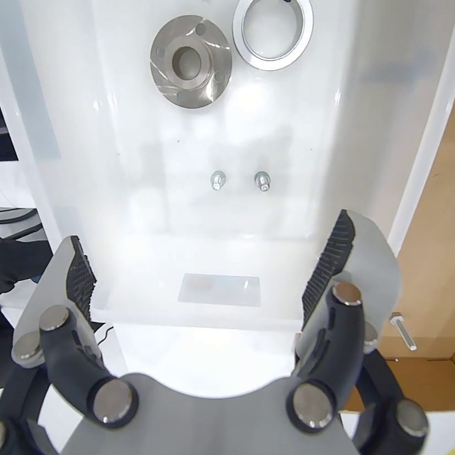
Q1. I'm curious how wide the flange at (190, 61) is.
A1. 54 millimetres

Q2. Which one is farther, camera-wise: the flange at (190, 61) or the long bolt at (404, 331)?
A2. the long bolt

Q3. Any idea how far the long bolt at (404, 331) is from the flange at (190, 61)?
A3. 327 millimetres

